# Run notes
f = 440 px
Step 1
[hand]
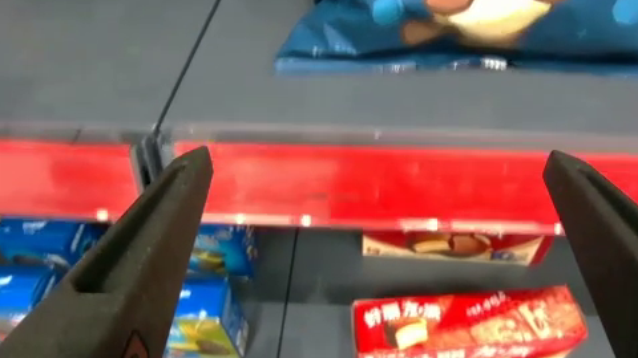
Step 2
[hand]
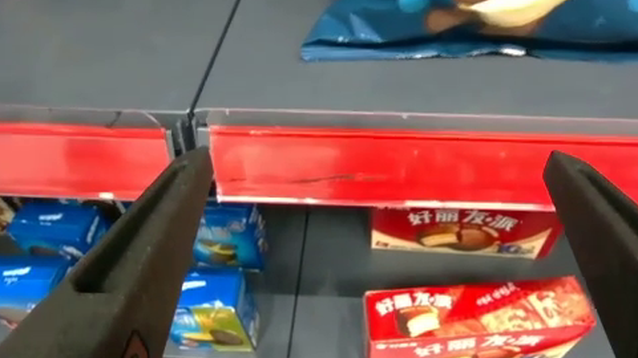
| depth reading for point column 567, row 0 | 20.4 centimeters |
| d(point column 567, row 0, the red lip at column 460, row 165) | 9.7 centimeters |
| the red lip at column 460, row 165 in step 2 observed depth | 21.5 centimeters |
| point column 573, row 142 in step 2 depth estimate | 20.3 centimeters |
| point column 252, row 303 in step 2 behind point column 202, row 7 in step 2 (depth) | 24.7 centimeters |
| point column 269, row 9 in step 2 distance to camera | 28.4 centimeters |
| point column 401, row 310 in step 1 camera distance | 46.9 centimeters |
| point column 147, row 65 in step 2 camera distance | 25.4 centimeters |
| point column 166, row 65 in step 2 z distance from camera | 25.3 centimeters |
